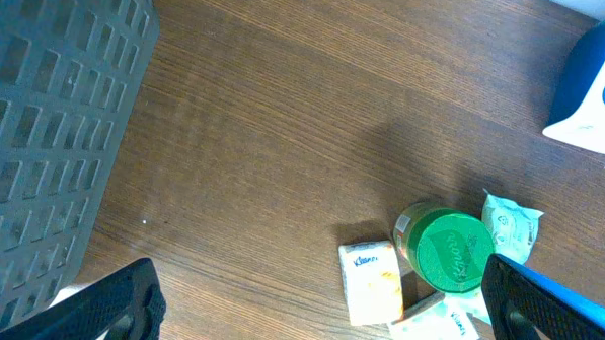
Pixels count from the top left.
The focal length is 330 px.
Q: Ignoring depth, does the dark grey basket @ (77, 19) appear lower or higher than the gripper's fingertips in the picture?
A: Higher.
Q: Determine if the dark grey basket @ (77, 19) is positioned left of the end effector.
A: Yes.
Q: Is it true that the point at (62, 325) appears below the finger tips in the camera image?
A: Yes.
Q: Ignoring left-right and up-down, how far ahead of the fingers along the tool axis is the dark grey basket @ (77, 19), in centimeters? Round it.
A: 16cm forward.
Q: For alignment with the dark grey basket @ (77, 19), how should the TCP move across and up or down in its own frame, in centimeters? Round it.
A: 16cm left, then 6cm up.
